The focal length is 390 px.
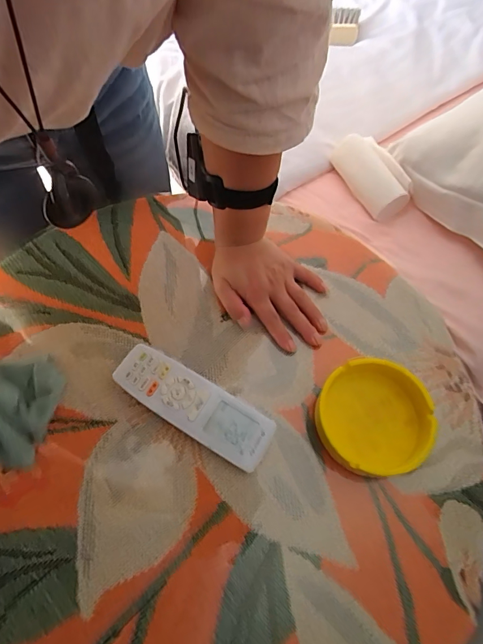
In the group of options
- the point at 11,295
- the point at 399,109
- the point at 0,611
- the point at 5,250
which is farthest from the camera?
the point at 399,109

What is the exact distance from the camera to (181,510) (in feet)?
1.15

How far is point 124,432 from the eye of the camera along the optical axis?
0.38 metres

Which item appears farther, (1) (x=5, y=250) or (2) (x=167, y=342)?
(1) (x=5, y=250)

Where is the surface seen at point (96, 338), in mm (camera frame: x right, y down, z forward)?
(-155, 18, 423)

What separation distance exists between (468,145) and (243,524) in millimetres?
516

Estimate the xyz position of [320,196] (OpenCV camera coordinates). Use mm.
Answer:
(116, -183, 576)

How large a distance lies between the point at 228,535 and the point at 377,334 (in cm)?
25.1

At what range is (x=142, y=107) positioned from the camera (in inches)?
20.41

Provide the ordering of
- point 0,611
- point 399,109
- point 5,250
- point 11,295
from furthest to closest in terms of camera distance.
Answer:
1. point 399,109
2. point 5,250
3. point 11,295
4. point 0,611

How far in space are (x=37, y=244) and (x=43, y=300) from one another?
0.08m

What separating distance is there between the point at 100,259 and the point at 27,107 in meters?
0.24

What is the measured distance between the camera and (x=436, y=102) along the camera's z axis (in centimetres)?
67.7

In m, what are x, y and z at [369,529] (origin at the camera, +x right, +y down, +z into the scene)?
(0.111, 0.181, 0.343)

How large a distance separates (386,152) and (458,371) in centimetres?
32.8

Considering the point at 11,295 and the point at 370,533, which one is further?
the point at 11,295

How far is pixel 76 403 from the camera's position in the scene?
1.287ft

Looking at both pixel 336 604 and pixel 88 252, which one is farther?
pixel 88 252

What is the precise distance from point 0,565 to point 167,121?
2.077 ft

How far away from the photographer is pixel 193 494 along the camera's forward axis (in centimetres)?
35.5

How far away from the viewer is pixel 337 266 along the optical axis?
0.50 metres

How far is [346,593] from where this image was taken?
0.32 meters

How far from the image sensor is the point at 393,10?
2.629ft
